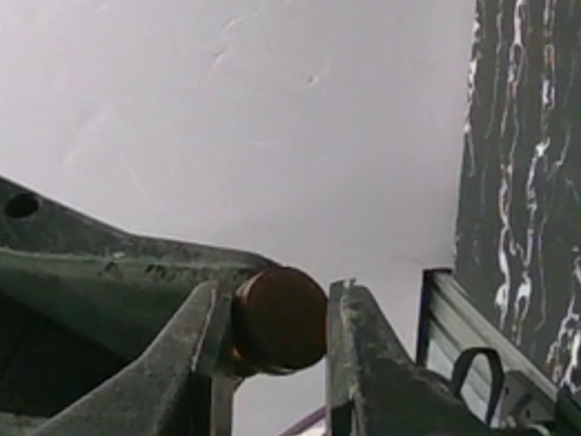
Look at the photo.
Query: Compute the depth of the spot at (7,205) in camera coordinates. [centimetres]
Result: Estimated at 22.3 cm.
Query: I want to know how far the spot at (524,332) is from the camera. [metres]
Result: The depth is 0.680 m.
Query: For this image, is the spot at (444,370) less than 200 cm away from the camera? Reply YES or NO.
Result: YES
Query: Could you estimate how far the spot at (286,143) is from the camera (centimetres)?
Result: The camera is 83.7 cm from the spot at (286,143).
